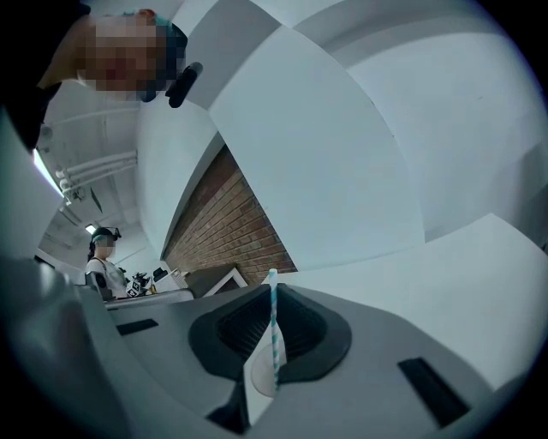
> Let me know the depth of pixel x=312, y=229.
36.7 cm.
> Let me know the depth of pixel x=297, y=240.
40.6 cm.
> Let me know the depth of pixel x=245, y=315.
7.0 cm.
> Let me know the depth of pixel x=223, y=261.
109.3 cm.
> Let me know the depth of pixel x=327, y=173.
29.0 cm.
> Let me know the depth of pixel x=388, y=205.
24.3 cm.
